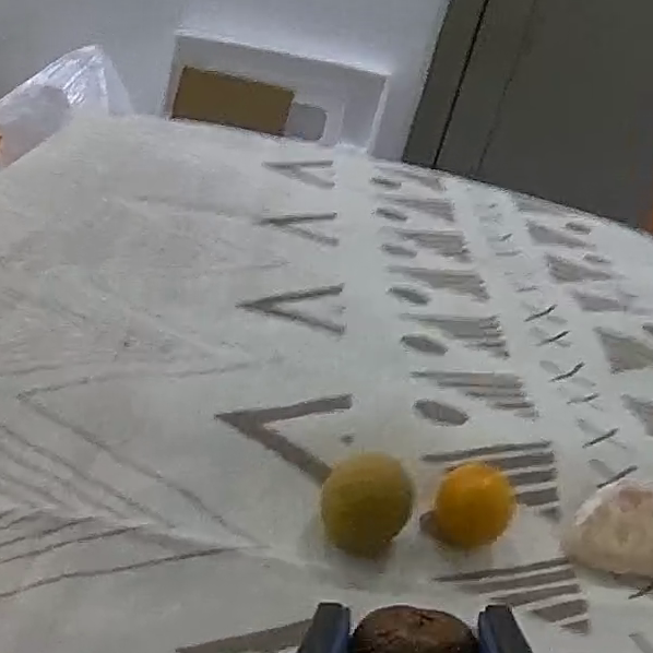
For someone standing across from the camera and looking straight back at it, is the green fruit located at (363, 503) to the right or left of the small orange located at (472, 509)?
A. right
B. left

A

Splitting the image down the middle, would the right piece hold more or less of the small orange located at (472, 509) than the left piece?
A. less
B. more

B

